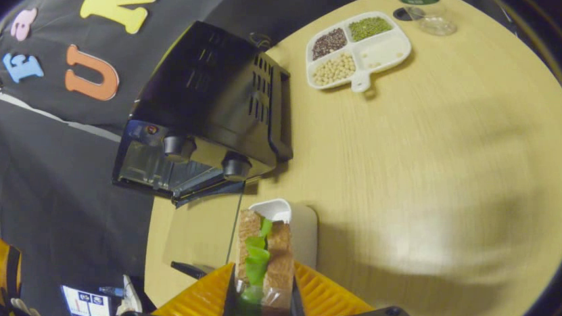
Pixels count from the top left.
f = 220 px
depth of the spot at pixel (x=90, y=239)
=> Approximately 89.3 centimeters
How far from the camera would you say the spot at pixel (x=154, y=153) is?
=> Approximately 42.9 centimeters
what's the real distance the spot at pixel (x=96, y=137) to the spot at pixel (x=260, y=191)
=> Approximately 91.2 centimeters
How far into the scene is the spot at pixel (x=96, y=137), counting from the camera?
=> Approximately 70.1 centimeters
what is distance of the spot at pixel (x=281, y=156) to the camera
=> Approximately 25.5 centimeters
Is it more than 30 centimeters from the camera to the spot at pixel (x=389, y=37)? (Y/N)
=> N
